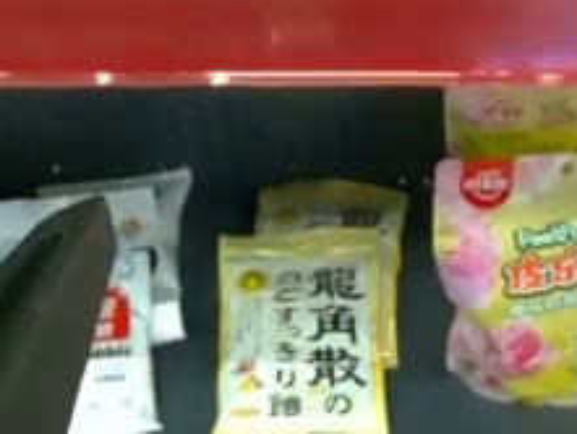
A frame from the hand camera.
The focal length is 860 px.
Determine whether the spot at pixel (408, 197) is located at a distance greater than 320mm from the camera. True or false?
true
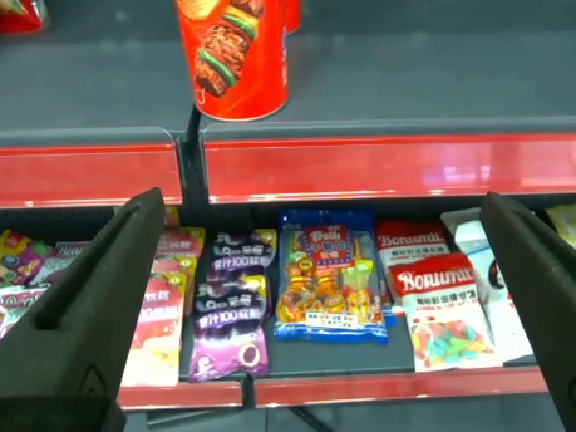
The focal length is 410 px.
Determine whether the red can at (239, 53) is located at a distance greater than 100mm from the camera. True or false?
true
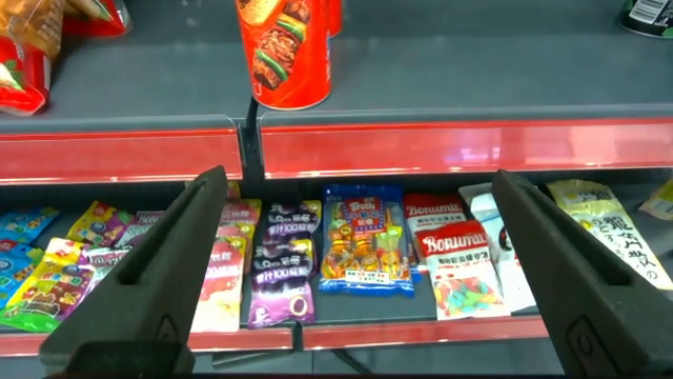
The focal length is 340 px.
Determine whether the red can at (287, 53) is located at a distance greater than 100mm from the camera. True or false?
true
